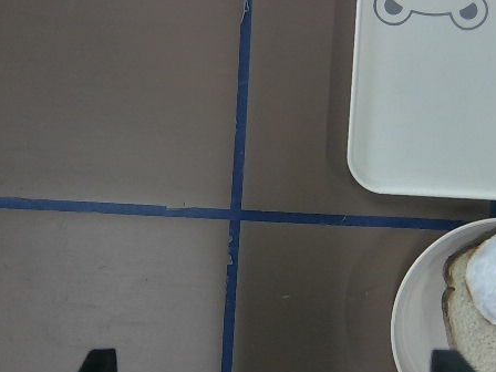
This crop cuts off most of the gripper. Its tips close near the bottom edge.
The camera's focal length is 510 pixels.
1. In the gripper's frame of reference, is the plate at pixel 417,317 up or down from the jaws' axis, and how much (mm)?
Down: 105 mm.
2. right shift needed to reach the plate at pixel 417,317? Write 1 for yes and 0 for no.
1
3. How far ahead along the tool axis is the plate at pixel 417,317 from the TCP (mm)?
303 mm.
